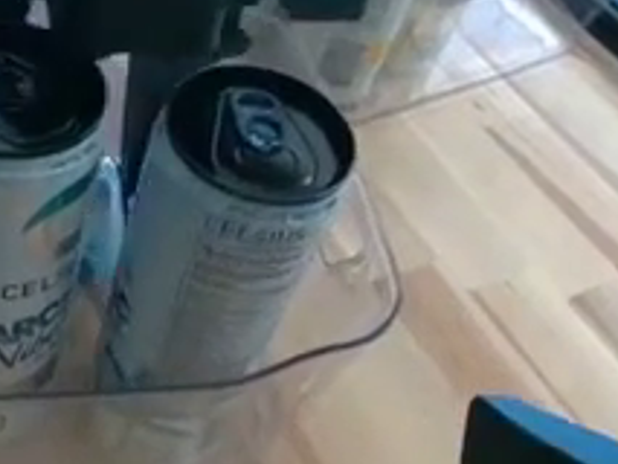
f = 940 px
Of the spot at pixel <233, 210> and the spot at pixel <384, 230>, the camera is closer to the spot at pixel <233, 210>.
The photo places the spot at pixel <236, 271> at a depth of 270 millimeters.
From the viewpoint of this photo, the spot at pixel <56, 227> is 261 millimeters away.
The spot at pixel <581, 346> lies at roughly 478 millimeters from the camera.
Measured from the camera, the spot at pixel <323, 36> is 496 millimeters away.
